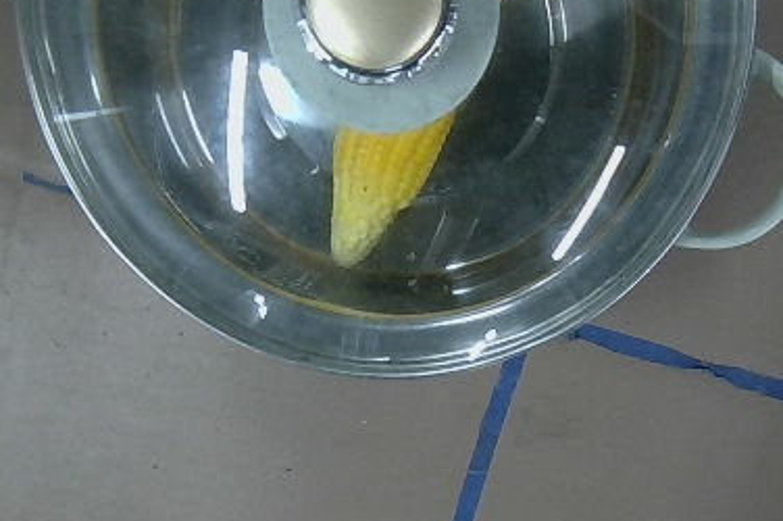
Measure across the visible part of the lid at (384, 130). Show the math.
True size ≈ 23.1 cm
Endpoints: (46, 130), (731, 130)
Size in pixels = 731 − 46 = 685 px
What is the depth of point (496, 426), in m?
0.489
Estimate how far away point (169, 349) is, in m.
0.479
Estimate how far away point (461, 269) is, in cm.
42.2
